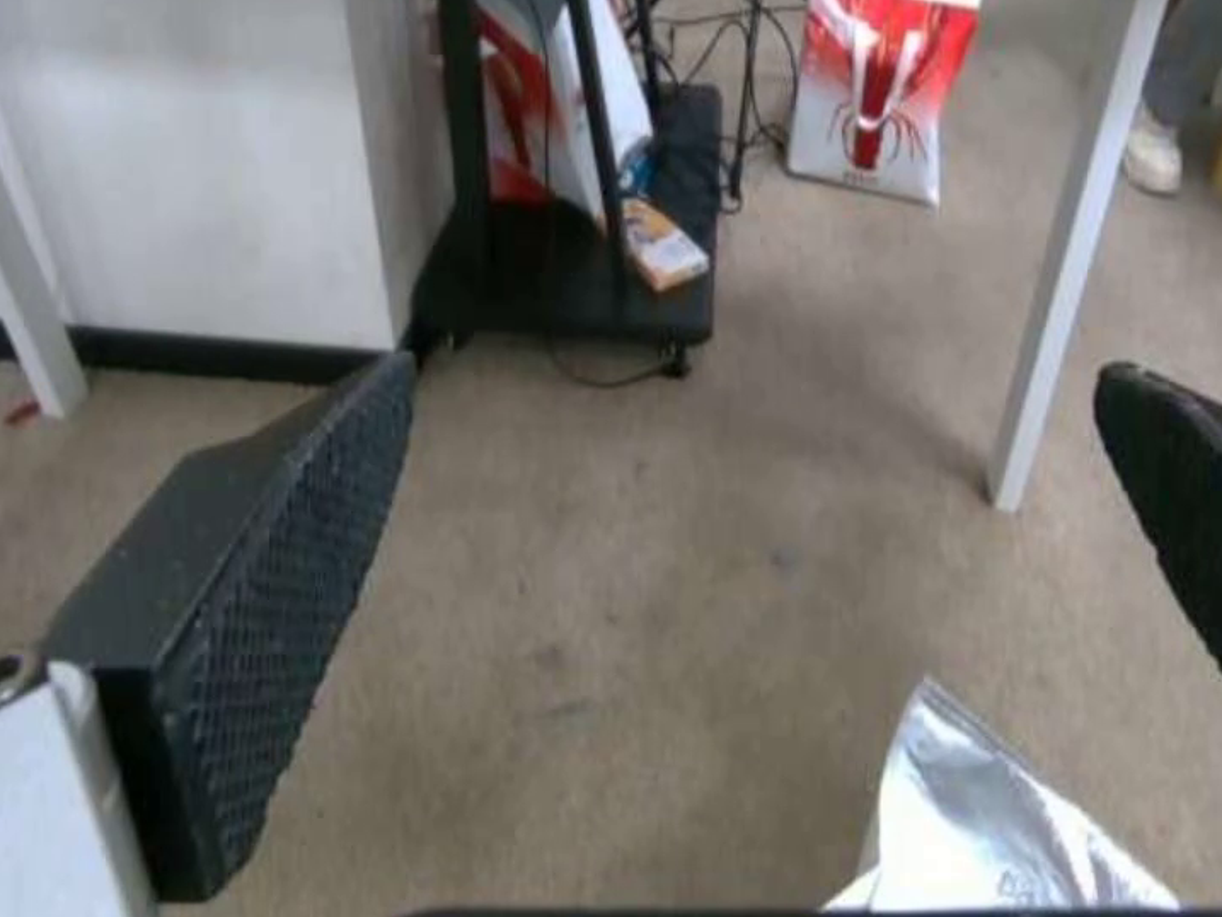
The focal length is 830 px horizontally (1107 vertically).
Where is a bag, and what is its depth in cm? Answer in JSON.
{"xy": [892, 23], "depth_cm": 144.9}
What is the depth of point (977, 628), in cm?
91.3
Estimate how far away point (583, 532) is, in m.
0.983
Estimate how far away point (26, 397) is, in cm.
109.1
